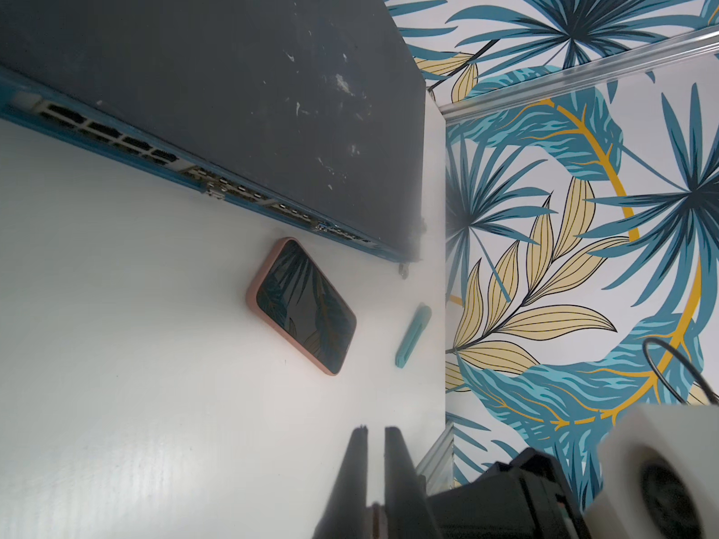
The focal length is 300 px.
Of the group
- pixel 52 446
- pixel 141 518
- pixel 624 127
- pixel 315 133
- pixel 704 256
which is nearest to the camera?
pixel 52 446

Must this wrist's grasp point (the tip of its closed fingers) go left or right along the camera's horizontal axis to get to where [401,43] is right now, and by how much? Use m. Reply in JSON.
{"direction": "right", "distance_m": 0.053}

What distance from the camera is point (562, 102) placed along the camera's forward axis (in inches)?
24.56

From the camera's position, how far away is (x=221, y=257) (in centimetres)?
23.7

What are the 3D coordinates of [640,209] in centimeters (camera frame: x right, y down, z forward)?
(53.9, -10.7, 54.9)

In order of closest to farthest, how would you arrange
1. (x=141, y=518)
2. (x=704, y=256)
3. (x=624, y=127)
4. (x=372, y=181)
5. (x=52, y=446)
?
(x=52, y=446), (x=141, y=518), (x=372, y=181), (x=704, y=256), (x=624, y=127)

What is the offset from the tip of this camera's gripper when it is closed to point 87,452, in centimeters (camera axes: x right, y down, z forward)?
(-15.2, 4.3, 7.6)

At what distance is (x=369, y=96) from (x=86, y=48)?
262 mm

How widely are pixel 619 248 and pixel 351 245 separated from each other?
55.4 cm

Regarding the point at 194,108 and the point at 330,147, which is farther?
the point at 330,147

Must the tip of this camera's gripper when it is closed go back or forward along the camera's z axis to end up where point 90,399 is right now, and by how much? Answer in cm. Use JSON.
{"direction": "forward", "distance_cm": 7.8}

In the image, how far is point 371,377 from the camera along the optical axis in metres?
0.423

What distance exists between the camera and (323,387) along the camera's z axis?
1.103ft

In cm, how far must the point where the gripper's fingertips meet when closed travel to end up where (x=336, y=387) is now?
27.4

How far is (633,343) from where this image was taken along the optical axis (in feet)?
1.815

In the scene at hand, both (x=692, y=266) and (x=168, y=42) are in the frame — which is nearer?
(x=168, y=42)

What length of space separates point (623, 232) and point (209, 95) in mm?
716

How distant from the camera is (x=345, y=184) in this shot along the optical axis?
304mm

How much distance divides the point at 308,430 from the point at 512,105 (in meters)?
0.746

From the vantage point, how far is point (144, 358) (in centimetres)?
19.4

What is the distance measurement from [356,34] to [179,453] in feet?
1.276

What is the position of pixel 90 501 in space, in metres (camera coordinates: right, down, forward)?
(-0.146, 0.118, 0.172)

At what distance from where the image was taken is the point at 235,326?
0.246m

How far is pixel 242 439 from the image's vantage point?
0.251 m

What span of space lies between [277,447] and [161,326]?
149 millimetres

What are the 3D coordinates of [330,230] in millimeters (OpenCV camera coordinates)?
(-30, -39, 323)

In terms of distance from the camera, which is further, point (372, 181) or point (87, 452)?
point (372, 181)
